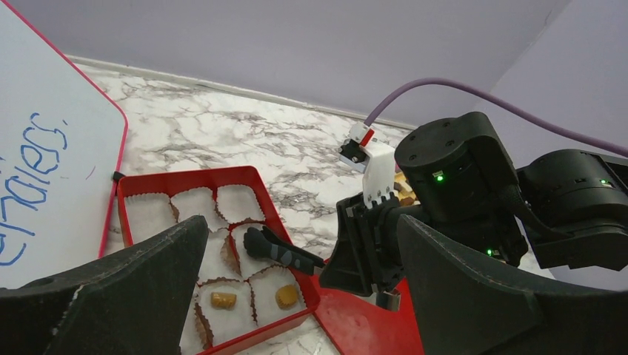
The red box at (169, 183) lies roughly 0.383 m from the fingertips.
